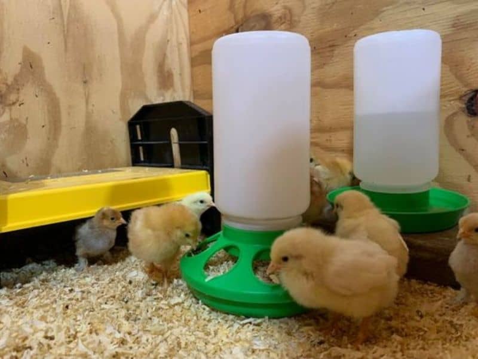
<question>Bigger in real life: the fluffy yellow chick located at <335, 274> or the translucent plastic jug located at <262, 128>?
A) the translucent plastic jug B) the fluffy yellow chick</question>
<answer>A) the translucent plastic jug</answer>
<question>For a 100mm opening, is the translucent plastic jug located at <262, 128> narrow enough?
A) No B) Yes</question>
<answer>B) Yes</answer>
<question>With the gripper opened to 20mm, will the fluffy yellow chick located at <335, 274> fit between the fingers?
A) No B) Yes</question>
<answer>A) No</answer>
<question>What depth does the camera see the grey speckled chick located at <97, 236> at?
A) 371mm B) 692mm</question>
<answer>B) 692mm</answer>
<question>Tell me the actual length of the green plastic tray located at <416, 210>.
A) 213mm B) 135mm</question>
<answer>B) 135mm</answer>
<question>How far away from the viewer does the fluffy yellow chick located at <335, 274> sit?
A) 511mm B) 786mm</question>
<answer>A) 511mm</answer>
